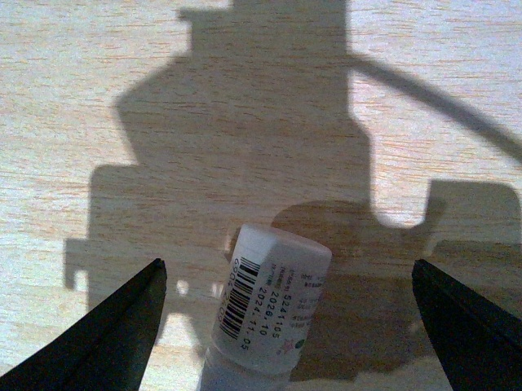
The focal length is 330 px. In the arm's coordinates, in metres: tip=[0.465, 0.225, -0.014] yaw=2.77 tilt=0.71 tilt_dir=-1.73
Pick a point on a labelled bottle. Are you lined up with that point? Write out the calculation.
Labelled bottle: at (268, 301)
Where the gripper would land if lowered vertically: (286, 272)
Offset right in the picture ≈ -0.005 m
Offset up in the picture ≈ -0.007 m
Picture right, in the arm's axes = (cos(yaw), sin(yaw)) = (cos(2.77), sin(2.77)) = (-0.932, 0.363)
Picture up, in the arm's axes = (-sin(yaw), cos(yaw)) = (-0.363, -0.932)
Move = offset right × picture right + offset up × picture up = -0.005 × (-0.932, 0.363) + (-0.007) × (-0.363, -0.932) = (0.007, 0.005) m
Goal = tip + move = (0.465, 0.225) + (0.007, 0.005) = (0.472, 0.230) m
Distance to move = √(0.007² + 0.005²) = 0.009 m
Lined up (within 0.02 m)? 0.009 < 0.02, so yes
